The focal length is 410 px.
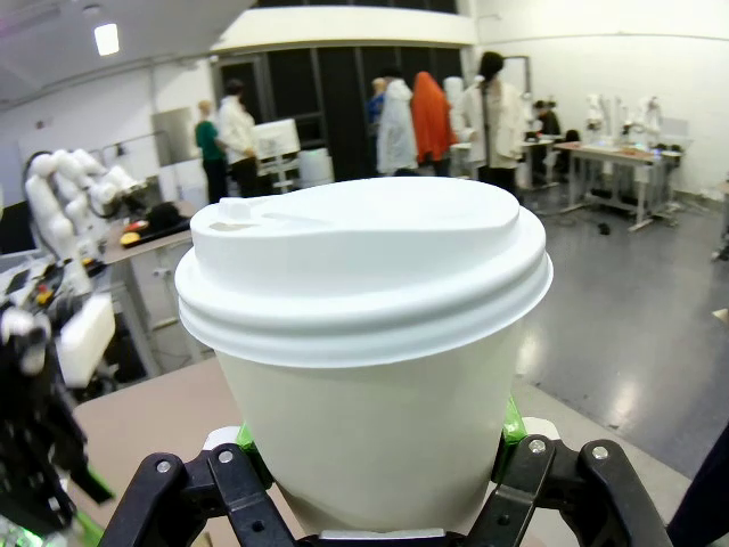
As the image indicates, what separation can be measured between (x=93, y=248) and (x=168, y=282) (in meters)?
1.050

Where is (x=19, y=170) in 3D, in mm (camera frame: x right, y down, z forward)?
(-4722, -1540, 4119)

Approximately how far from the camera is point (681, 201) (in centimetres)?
468.5

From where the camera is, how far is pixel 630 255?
321.6cm

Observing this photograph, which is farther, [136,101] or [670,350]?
[136,101]

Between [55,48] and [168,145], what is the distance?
8.858 feet

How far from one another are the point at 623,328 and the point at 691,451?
108.3 centimetres

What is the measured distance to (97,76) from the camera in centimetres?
453.9

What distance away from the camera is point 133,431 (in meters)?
0.674

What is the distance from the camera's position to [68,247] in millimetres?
1679

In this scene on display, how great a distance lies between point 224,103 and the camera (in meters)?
3.818

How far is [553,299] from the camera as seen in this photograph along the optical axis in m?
2.756

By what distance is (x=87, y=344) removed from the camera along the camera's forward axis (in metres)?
0.185

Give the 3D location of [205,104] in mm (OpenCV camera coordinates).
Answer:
(-1857, -2087, 4319)

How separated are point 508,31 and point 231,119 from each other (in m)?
5.362

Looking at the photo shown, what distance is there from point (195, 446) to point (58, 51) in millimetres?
4564

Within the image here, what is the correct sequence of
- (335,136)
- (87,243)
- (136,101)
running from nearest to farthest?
(87,243) → (136,101) → (335,136)

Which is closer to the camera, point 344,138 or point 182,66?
point 182,66

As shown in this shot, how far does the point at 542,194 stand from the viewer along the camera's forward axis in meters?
5.310

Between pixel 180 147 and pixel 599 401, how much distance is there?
6.090m

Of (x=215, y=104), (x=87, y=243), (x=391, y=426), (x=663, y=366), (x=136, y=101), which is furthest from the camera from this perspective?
(x=215, y=104)

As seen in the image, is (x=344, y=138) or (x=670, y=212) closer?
(x=670, y=212)

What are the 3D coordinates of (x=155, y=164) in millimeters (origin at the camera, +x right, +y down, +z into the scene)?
(-3102, -1753, 5475)
